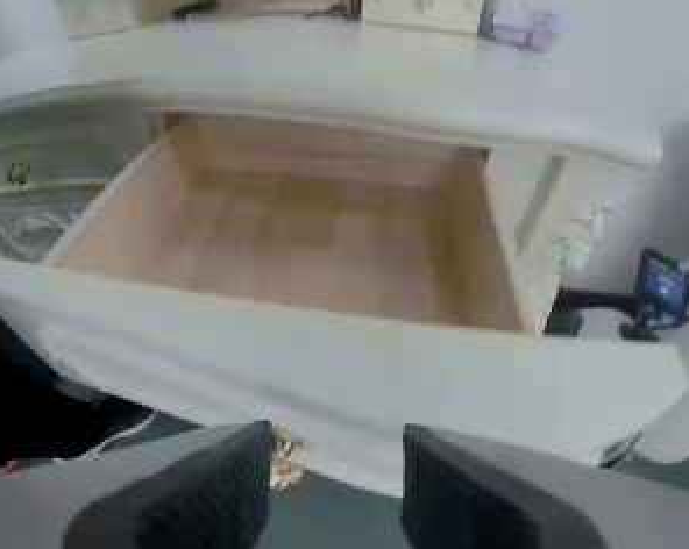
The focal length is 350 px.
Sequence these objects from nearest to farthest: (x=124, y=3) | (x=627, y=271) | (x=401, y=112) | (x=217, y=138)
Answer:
(x=401, y=112)
(x=217, y=138)
(x=124, y=3)
(x=627, y=271)

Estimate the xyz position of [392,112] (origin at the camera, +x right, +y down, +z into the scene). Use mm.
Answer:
(37, -122, 249)

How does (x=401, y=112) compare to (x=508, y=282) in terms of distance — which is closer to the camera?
(x=508, y=282)

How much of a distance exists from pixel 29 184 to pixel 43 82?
0.14 metres

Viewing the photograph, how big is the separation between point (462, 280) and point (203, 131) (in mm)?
313

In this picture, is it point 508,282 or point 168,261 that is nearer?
point 508,282

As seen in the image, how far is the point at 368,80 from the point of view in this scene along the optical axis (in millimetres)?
270

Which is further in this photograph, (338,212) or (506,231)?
(338,212)

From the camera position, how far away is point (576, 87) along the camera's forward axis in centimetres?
32.2

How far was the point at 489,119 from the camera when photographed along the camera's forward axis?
0.24 m

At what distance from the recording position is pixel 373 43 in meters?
0.36

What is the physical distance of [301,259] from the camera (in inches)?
12.42

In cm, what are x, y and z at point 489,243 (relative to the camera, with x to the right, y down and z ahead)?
(10.7, -2.2, 24.8)

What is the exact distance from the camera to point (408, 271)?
12.34 inches

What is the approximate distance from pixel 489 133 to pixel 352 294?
0.17 meters

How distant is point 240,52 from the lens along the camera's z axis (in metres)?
0.33

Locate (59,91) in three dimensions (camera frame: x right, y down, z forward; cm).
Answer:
(-28.2, -17.8, 26.2)

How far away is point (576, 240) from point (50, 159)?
2.008ft

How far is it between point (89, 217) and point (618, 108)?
0.50 metres

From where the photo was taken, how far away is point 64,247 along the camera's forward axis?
0.644ft

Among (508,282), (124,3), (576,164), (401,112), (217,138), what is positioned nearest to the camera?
(508,282)

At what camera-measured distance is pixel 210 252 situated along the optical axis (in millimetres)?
312

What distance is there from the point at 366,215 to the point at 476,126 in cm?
14.4
